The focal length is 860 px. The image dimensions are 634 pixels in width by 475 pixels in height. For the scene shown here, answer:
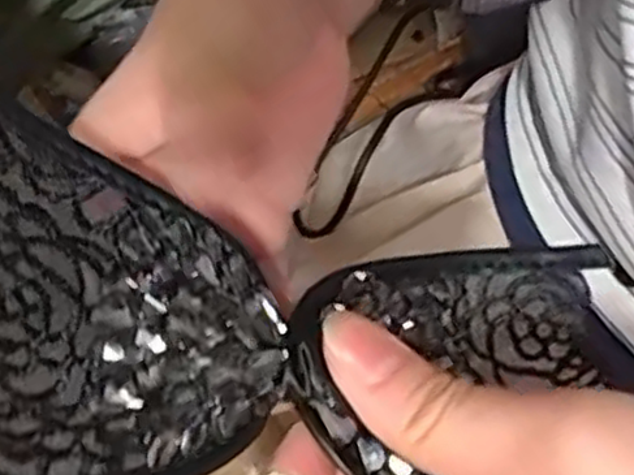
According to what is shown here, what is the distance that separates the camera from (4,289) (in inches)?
6.82

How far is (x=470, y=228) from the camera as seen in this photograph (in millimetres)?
427

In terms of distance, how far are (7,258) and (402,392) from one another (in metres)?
0.09

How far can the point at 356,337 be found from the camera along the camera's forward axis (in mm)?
193

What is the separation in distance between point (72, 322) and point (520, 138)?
0.29 metres

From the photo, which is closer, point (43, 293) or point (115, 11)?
point (43, 293)

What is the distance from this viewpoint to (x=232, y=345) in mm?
186

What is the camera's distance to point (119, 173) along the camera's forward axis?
193mm

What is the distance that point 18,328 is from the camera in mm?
173

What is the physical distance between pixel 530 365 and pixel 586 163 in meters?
0.17

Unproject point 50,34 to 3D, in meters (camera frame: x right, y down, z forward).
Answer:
(-0.329, -0.251, 1.022)

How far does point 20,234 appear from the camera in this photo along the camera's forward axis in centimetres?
17.8

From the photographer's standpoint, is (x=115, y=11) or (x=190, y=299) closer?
(x=190, y=299)

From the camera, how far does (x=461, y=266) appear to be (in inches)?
9.20

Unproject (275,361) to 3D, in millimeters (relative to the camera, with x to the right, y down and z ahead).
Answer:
(-9, 26, 187)

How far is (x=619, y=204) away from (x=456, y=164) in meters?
0.11

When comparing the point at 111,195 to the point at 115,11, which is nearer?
the point at 111,195

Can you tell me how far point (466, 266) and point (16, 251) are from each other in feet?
0.38

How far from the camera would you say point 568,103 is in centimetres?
40.3

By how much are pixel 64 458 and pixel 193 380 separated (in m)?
0.03

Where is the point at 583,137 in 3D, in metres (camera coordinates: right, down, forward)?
(0.113, -0.044, 0.389)
